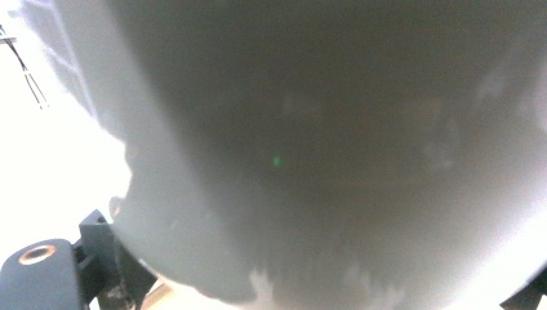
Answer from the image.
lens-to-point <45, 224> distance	22.3 cm
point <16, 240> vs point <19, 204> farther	point <19, 204>
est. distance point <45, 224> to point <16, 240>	2.0 cm
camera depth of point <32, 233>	21.5 cm
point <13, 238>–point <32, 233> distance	1.1 cm
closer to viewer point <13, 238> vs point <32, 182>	point <13, 238>
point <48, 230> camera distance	21.7 cm
